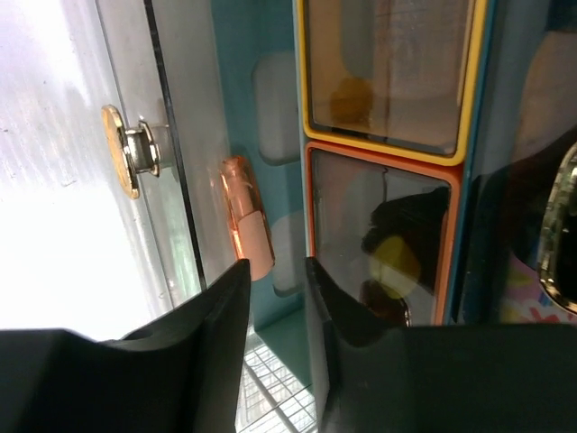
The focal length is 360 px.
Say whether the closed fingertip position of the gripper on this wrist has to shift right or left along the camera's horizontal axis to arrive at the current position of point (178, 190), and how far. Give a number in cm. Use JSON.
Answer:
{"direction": "left", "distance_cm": 6.1}

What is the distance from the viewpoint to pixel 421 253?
0.119m

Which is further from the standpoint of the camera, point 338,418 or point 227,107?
point 227,107

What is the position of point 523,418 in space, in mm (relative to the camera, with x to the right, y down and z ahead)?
(19, 16, 28)

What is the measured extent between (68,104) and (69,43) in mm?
27

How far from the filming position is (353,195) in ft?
0.453

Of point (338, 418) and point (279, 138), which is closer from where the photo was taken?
point (338, 418)

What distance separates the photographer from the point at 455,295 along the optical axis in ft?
0.365

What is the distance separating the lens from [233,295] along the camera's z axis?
0.335 ft

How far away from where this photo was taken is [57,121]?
0.167 metres

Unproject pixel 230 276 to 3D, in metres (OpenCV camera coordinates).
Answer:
(-0.020, 0.019, 0.119)

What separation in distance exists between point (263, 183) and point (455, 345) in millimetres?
216

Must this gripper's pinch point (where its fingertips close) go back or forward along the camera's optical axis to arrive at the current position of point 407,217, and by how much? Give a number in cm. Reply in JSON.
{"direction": "back", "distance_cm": 2.9}

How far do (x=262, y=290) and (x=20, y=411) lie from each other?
9.64 inches

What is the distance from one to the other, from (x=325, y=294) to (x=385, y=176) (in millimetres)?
48

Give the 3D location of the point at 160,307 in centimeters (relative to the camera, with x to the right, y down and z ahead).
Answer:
(-8.4, 5.7, 23.0)

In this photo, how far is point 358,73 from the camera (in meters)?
0.121

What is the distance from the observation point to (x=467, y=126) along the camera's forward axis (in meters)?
0.092

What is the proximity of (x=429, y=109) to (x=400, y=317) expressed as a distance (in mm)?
78

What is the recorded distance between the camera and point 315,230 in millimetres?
168

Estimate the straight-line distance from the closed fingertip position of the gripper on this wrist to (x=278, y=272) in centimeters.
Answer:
12.8

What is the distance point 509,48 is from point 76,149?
183mm

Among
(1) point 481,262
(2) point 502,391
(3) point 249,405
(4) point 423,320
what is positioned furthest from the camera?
(3) point 249,405

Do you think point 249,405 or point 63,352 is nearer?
point 63,352

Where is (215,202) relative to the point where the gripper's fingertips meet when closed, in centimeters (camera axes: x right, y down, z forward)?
(-4.3, -3.0, 8.1)

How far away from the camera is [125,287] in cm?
21.2

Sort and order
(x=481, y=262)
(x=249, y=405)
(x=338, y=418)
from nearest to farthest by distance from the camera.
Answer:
(x=338, y=418) → (x=481, y=262) → (x=249, y=405)
